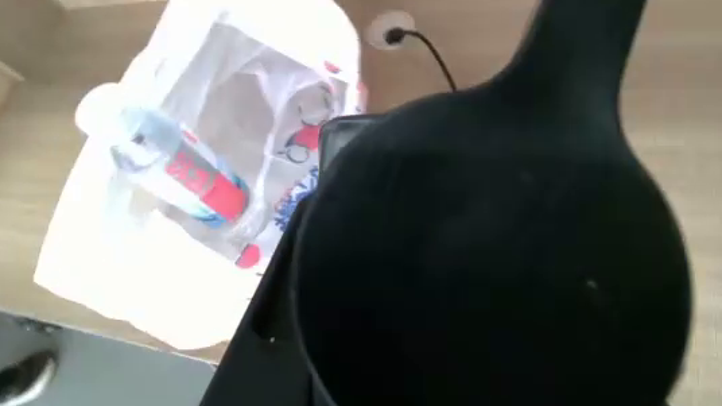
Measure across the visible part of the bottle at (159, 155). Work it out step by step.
Real span ≈ 15.4 cm
Edge pixels: (83, 98), (240, 215)
Span in pixels = √((240 - 83)² + (215 - 98)²) = 196 px
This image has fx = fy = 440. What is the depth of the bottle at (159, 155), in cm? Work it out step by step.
Depth = focal length × real span / span in pixels = 440 × 15.4 / 196 = 34.6 cm
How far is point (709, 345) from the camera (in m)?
0.326
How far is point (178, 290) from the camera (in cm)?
35.4
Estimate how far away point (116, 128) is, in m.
0.302
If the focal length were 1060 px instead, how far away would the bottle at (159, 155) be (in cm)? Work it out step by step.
Depth = focal length × real span / span in pixels = 1060 × 15.4 / 196 = 83.3 cm
